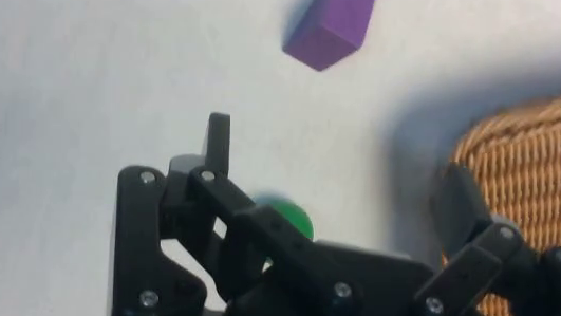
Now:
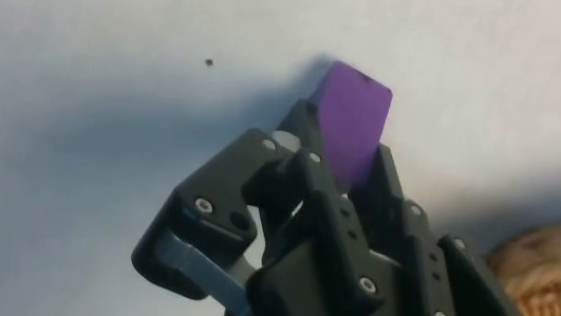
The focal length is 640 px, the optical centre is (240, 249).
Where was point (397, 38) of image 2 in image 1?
out of view
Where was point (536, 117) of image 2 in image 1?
[498, 12]
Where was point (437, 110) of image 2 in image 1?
[425, 1]
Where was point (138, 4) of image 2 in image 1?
out of view
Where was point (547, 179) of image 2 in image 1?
[508, 65]
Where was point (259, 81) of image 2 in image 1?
out of view
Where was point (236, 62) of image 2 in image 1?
out of view
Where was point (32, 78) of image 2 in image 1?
out of view
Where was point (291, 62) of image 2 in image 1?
out of view
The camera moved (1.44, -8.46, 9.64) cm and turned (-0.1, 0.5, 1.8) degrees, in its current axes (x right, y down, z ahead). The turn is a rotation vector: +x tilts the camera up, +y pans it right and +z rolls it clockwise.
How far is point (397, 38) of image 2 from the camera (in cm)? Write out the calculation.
Same point in image 1: out of view, so can't triangulate
Depth ~ 24.2 cm
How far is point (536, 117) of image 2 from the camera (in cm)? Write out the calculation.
Same point in image 1: (498, 12)
Lens distortion: small
Corrected for the turn = (498, 12) rotated by (0.1, -0.5, -1.8) degrees = (484, 4)
Disparity in y = 4 - 117 = -113 px
Pixels from centre = 4 - 249 = -245 px
Depth = (focal length * move down - pixels from centre * move ahead) / disparity = (640 * (-8.46) - (-245) * 9.64) / (-113) = (-5414.4 - (-2361.8)) / (-113) = -3052.6 / (-113) = 27.0 cm
